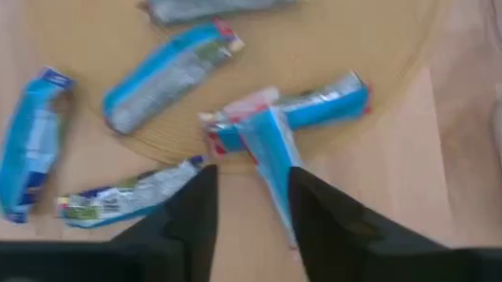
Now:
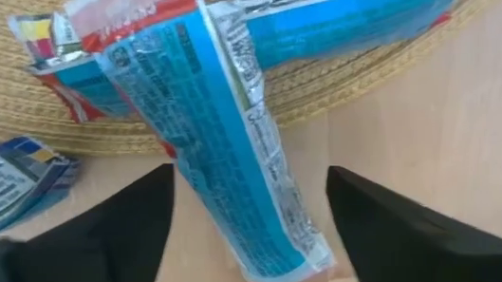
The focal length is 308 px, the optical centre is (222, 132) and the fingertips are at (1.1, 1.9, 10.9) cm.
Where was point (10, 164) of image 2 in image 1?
[192, 166]
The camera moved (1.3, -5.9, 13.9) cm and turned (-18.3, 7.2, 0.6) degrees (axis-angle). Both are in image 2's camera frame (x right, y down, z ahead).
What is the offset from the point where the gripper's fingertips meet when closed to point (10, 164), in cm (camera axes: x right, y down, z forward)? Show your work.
Match in image 1: (192, 166)
Lens distortion: small
With the camera's turn undone = (192, 166) rotated by (18.3, -7.2, -0.6) degrees = (151, 67)
Disparity in x = 151 − 10 = 141 px
Pixels from centre = 151 − 222 = -71 px
Depth = (focal length × move right − pixels from centre × move ahead) ÷ disparity = (308 × 1.3 − (-71) × 13.9) ÷ 141 = (400.4 − (-986.9)) ÷ 141 = 1387.3 ÷ 141 = 9.8 cm
Right of the camera = (x − centre x) × depth ÷ focal length = (10 − 222) × 9.8 ÷ 308 = -6.7 cm
Down from the camera = (y − centre y) × depth ÷ focal length = (164 − 132) × 9.8 ÷ 308 = 1.0 cm
From the fingertips = (right, down, depth) − fingertips = (-6.7, 1.0, 9.8) − (1.1, 1.9, 10.9) = (-7.8, -0.9, -1.1) cm
Is that point where the fingertips would close? no
